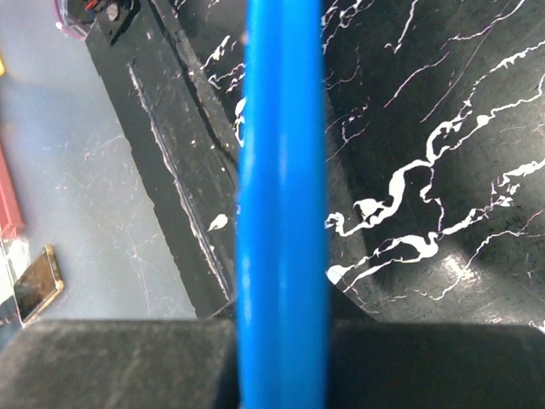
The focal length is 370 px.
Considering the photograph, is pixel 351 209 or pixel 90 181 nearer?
pixel 351 209

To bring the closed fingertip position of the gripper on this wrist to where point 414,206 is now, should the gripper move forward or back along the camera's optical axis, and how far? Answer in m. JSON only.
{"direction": "forward", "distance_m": 0.106}

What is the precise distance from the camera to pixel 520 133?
0.21 m

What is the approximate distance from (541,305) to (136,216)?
0.42 m

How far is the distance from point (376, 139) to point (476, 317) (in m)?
0.14

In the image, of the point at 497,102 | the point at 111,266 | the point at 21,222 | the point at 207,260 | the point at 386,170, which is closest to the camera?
the point at 497,102

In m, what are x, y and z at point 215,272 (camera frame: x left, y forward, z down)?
(0.058, 0.381, 0.069)

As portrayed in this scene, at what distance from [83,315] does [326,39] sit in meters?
0.51

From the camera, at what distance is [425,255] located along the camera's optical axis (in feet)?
0.83

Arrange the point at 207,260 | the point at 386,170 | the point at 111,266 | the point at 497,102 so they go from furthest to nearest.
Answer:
the point at 111,266
the point at 207,260
the point at 386,170
the point at 497,102

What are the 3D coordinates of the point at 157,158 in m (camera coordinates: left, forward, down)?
(0.130, 0.432, -0.053)

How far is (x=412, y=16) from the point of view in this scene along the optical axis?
251 mm

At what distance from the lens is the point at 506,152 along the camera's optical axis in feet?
0.72

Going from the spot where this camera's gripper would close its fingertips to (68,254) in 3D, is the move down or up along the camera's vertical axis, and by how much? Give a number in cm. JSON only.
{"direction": "down", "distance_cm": 5.7}

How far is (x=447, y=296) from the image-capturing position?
0.799ft

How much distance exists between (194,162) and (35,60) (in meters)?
0.42

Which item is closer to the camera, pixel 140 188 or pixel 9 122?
pixel 140 188

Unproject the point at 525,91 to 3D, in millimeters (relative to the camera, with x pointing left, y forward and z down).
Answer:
(-153, 211, -68)

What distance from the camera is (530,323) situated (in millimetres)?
213

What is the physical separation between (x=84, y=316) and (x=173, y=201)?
0.896 ft

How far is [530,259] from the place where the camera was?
212 millimetres

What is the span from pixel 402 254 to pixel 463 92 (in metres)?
0.12

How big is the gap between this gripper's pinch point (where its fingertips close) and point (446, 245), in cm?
14.9

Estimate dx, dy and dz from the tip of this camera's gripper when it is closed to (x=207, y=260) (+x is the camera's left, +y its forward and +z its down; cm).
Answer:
(7.0, 23.8, 3.9)

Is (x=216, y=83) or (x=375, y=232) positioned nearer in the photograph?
(x=375, y=232)

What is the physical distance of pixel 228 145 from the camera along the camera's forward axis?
14.52 inches

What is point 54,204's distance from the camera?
0.60 m
